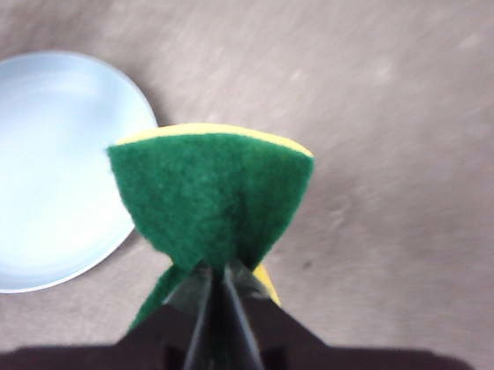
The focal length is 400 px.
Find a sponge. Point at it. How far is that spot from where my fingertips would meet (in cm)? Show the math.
Where the fingertips would meet: pixel (217, 269), depth ≈ 13.4 cm
Sponge: pixel (212, 192), depth ≈ 13.5 cm
Forward = object depth − fingertip depth = 13.5 − 13.4 = 0.1 cm
Right of the fingertips ≈ -0.2 cm
Down from the fingertips ≈ -2.6 cm
Distance = √(forward² + right² + down²) = √(0.1² + (-0.2)² + (-2.6)²) = 2.6 cm
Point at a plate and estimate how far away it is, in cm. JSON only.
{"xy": [27, 210], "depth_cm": 31.7}
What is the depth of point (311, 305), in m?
0.290
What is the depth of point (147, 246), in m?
0.310
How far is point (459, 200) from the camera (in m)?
0.310
